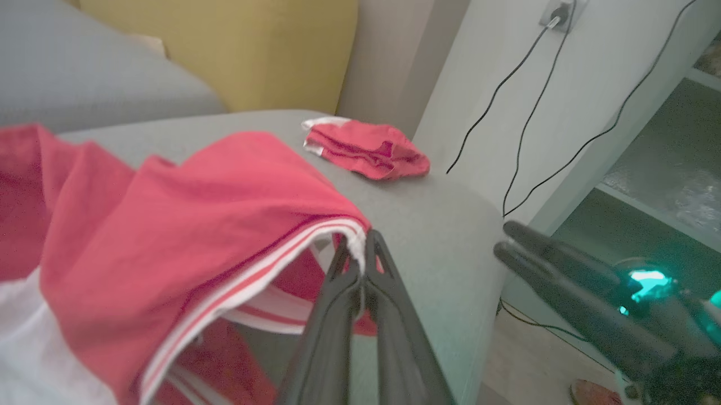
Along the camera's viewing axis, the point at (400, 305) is 7.0 cm out.
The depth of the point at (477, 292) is 29.7 cm.
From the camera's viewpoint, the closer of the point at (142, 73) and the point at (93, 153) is the point at (93, 153).
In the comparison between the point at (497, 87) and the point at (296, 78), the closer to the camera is the point at (296, 78).
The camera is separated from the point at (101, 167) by 15.6 cm.
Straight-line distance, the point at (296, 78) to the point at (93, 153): 57.4 cm.
